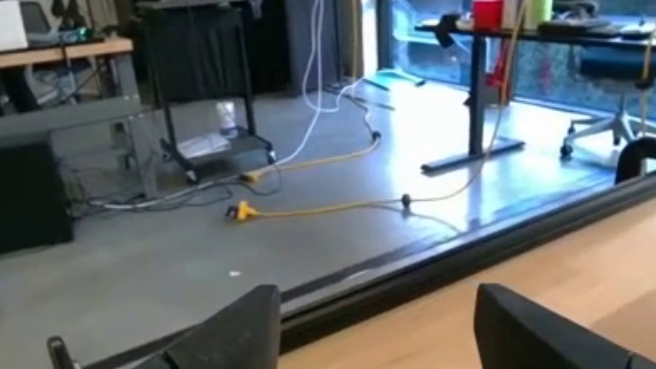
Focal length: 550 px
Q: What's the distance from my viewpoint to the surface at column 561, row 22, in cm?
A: about 244 centimeters
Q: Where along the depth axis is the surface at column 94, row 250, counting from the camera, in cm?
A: about 252 centimeters
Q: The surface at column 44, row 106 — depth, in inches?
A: about 115 inches
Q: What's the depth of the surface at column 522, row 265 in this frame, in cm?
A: about 47 centimeters
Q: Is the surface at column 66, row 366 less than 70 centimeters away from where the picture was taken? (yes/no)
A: yes
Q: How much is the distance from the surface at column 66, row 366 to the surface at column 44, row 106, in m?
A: about 2.98 meters
